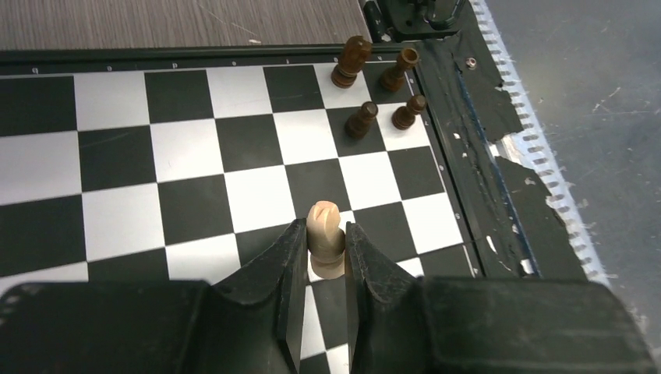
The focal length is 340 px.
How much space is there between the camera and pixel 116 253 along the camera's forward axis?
0.553 ft

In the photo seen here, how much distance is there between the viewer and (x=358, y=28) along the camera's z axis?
0.280 m

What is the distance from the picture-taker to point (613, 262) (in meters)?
0.276

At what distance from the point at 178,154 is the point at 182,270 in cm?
6.5

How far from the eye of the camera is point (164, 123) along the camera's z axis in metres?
0.194

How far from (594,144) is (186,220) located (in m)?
0.352

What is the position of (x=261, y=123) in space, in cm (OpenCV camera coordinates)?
(-4.3, -4.0, 21.0)

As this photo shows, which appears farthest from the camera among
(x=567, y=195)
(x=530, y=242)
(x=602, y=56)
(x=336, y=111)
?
(x=602, y=56)

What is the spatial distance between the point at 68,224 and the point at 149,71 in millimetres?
97

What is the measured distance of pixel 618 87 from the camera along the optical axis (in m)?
0.343

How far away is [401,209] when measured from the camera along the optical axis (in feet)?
0.719

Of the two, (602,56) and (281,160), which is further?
(602,56)

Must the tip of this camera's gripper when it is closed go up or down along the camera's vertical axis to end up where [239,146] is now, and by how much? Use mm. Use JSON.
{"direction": "up", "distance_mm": 43}

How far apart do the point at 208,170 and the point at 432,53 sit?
214 mm

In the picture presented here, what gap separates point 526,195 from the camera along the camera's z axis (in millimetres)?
271

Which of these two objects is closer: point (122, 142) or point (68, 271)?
point (68, 271)

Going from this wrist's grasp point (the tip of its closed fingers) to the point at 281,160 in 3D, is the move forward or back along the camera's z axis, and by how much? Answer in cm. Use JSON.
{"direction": "forward", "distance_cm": 5.8}

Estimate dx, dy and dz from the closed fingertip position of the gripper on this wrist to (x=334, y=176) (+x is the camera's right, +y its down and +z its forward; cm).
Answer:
(0.6, -2.5, 6.4)

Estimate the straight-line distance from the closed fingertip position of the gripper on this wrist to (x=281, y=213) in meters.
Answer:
0.054

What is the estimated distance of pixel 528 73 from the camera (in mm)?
315

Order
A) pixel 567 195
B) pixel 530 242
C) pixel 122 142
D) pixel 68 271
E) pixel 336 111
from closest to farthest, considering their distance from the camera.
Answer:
pixel 68 271 < pixel 122 142 < pixel 336 111 < pixel 530 242 < pixel 567 195

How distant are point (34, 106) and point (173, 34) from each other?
9.7cm

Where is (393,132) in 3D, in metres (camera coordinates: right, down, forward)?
(0.044, -0.039, 0.236)

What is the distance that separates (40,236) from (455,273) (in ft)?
0.755

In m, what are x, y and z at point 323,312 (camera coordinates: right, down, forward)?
(-0.004, 0.070, 0.187)

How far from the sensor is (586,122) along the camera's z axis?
1.037 feet

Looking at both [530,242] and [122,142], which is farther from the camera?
[530,242]
